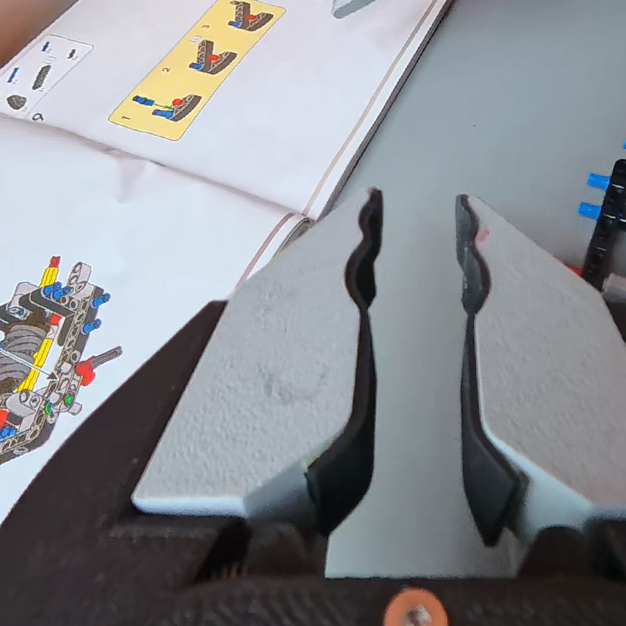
Query: Work out how far the point at (94,33) is from the camera's viewpoint.
(1) 17 cm
(2) 10 cm
(3) 30 cm
(4) 52 cm
Result: 3
Query: The point at (354,23) is further than the point at (524,218) by how much?
(1) 6 cm
(2) 19 cm
(3) 9 cm
(4) 13 cm
Result: 1
Query: For the point at (326,526) and the point at (437,573), whose distance to the camera is larger?
(1) the point at (326,526)
(2) the point at (437,573)
Result: 2
Query: Quick check: how far is the point at (326,526) from the point at (242,164)?
(1) 19 cm
(2) 9 cm
(3) 13 cm
(4) 7 cm
Result: 1
Query: Where along the depth axis is the point at (242,164), counting from the camera?
(1) 12 cm
(2) 3 cm
(3) 6 cm
(4) 24 cm
Result: 4
Query: Tell me the distance from the viewpoint to the point at (18,68).
(1) 19 cm
(2) 45 cm
(3) 12 cm
(4) 29 cm
Result: 4
